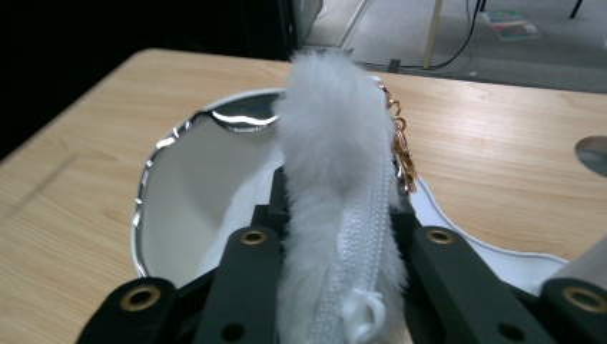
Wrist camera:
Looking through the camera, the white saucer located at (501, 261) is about 192 mm away.
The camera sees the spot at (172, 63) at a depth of 421 mm.
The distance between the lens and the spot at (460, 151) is 264 mm.
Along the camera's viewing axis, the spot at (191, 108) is 352 mm out.
